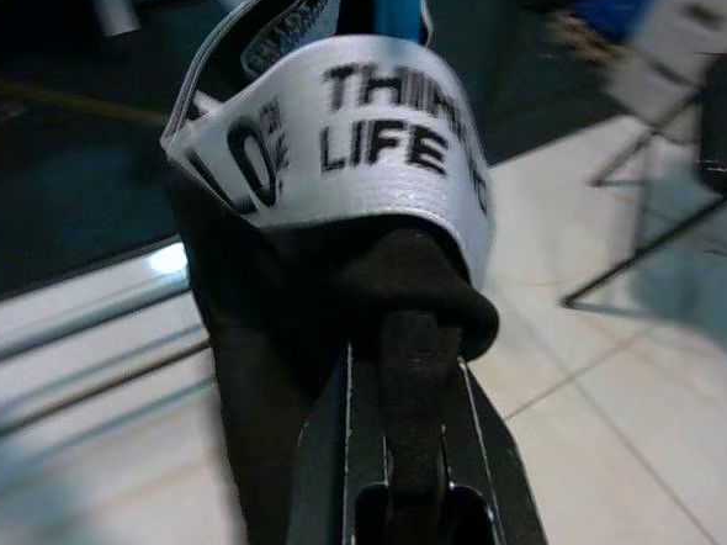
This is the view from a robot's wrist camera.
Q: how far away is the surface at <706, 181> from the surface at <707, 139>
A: 8.0 cm
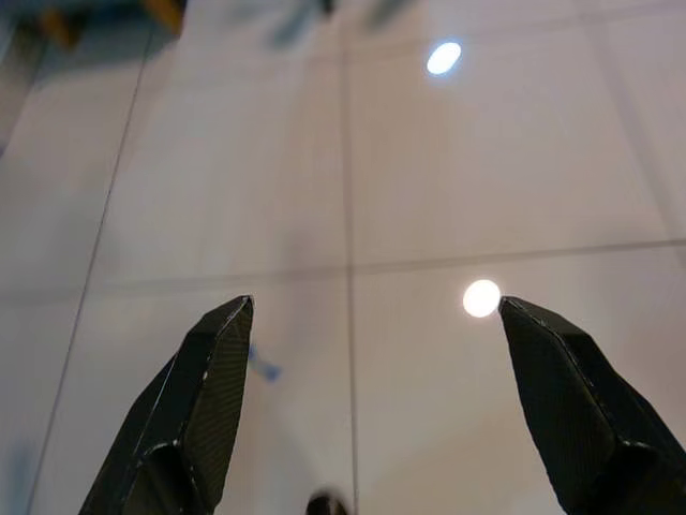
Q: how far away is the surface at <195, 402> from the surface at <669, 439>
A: 7.6 cm
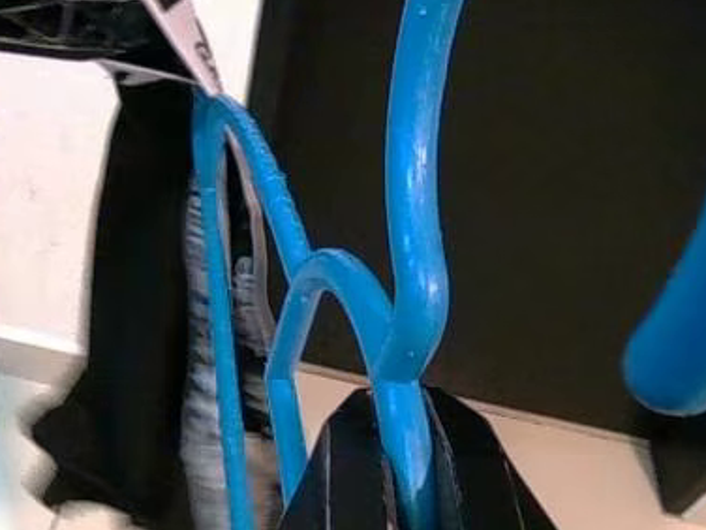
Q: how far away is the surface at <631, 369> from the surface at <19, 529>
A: 102.1 cm
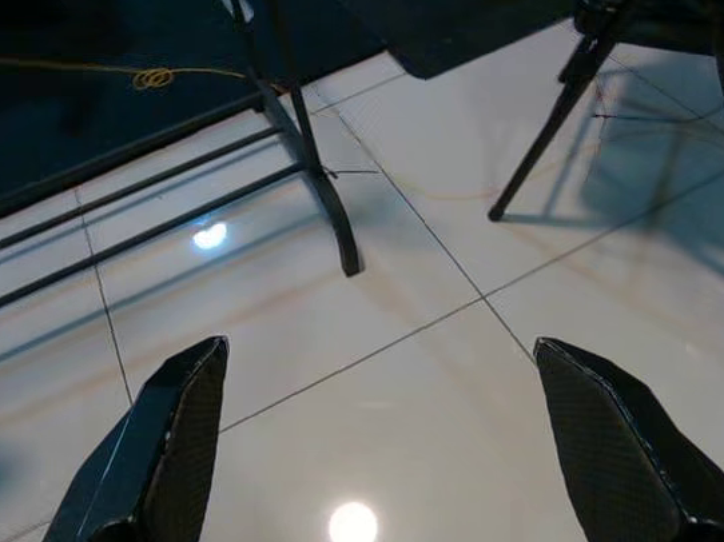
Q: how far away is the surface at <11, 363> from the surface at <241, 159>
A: 56.4 cm
